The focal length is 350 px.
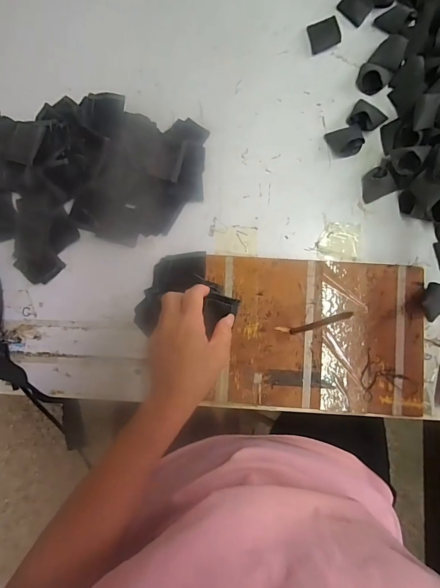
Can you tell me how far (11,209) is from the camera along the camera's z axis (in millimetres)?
466

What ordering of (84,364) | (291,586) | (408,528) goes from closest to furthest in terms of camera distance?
(291,586) → (84,364) → (408,528)

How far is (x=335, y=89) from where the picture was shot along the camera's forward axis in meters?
0.47

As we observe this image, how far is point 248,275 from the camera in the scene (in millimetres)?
430

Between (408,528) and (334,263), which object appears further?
(408,528)

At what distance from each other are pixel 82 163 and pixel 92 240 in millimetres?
99

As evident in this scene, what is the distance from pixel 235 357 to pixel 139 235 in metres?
0.20

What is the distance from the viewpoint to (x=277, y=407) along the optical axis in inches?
16.30

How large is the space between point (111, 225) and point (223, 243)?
148 mm

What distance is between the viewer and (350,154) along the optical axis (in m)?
0.45

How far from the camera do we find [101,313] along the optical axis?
45.1 centimetres

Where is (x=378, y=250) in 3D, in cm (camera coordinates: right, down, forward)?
(19.8, -5.5, 43.4)

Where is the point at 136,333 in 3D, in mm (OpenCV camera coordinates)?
(-106, 50, 443)

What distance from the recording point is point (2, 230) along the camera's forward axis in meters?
0.47

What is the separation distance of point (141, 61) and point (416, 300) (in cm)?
48.4

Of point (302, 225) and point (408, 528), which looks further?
point (408, 528)

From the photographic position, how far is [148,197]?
1.473ft

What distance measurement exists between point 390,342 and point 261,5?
0.51 meters

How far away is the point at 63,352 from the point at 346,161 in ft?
1.45

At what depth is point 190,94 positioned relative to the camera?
47.6cm

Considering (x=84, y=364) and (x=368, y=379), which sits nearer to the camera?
(x=368, y=379)

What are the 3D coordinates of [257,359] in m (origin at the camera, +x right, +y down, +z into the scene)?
(0.045, 0.079, 0.419)

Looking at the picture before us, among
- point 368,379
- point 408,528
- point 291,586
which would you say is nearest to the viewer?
point 291,586
